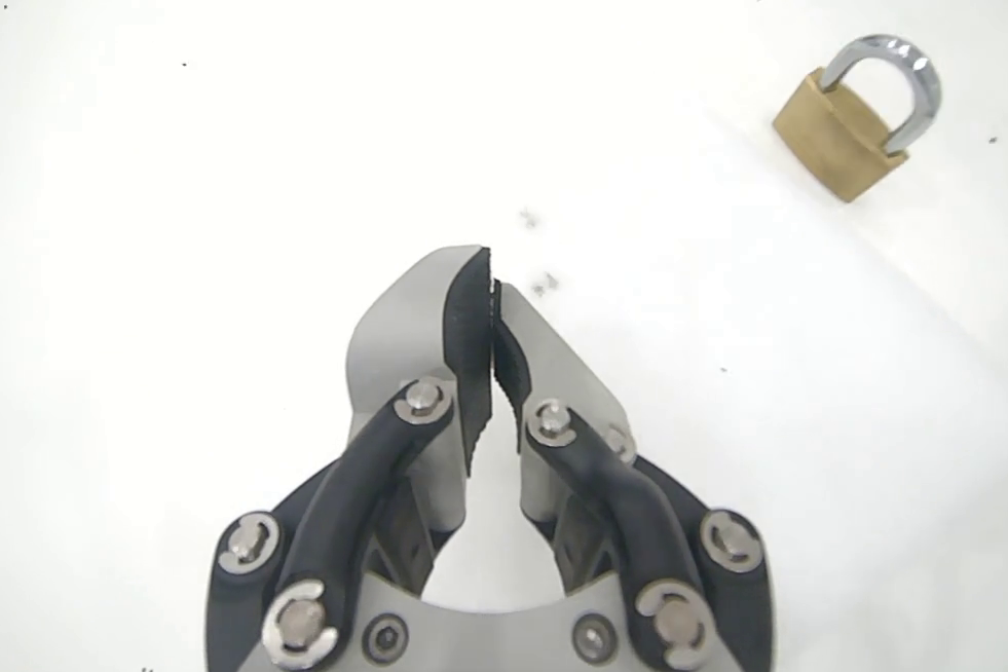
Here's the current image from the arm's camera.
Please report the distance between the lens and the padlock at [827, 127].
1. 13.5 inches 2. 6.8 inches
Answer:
2
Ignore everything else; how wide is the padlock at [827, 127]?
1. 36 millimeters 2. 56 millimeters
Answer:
2
